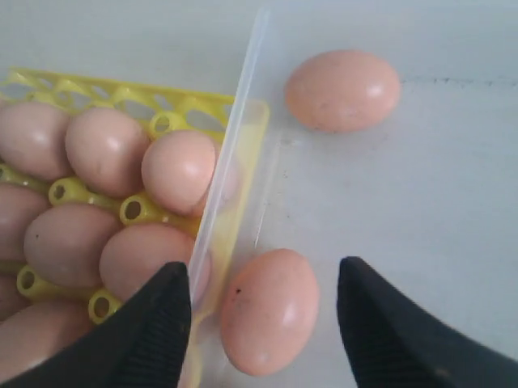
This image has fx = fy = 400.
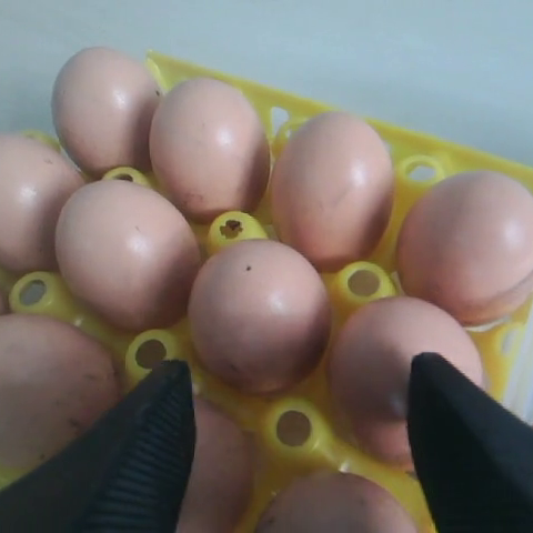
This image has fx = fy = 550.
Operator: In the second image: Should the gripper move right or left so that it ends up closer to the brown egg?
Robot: right
